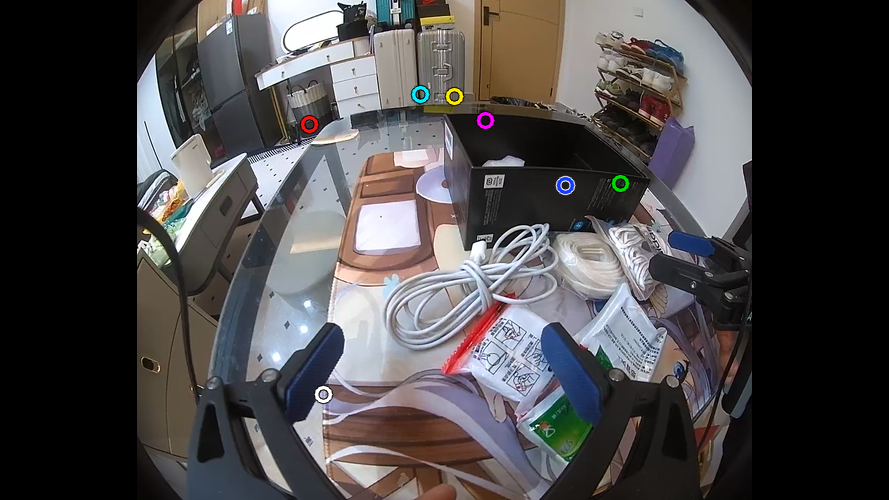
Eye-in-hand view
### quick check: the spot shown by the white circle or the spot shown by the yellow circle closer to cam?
Comparing how far the spot shown by the white circle and the spot shown by the yellow circle are from the camera, the nearer is the spot shown by the white circle.

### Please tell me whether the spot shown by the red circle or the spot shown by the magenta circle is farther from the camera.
Of the spot shown by the red circle and the spot shown by the magenta circle, the camera is farther from the spot shown by the red circle.

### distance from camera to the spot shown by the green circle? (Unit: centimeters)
Looking through the camera, the spot shown by the green circle is about 14.7 cm away.

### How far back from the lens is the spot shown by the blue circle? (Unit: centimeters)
The spot shown by the blue circle lies at roughly 14.7 cm from the camera.

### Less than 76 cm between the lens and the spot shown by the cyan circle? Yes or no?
No.

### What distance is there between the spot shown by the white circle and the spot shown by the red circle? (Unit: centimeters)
Measured in 3D, the distance from the spot shown by the white circle to the spot shown by the red circle is 204.9 cm.

